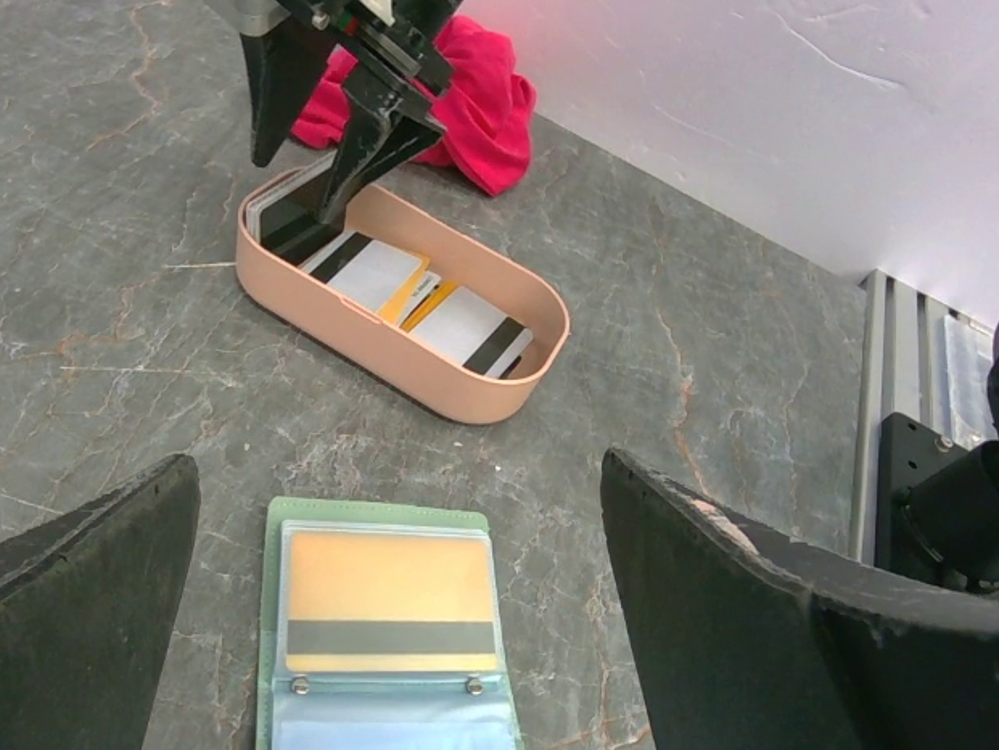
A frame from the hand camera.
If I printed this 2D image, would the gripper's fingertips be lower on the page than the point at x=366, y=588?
No.
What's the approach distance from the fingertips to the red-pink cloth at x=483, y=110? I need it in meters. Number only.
0.383
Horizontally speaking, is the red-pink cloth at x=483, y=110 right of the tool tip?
Yes.
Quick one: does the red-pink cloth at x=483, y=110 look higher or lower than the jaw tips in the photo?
Higher.
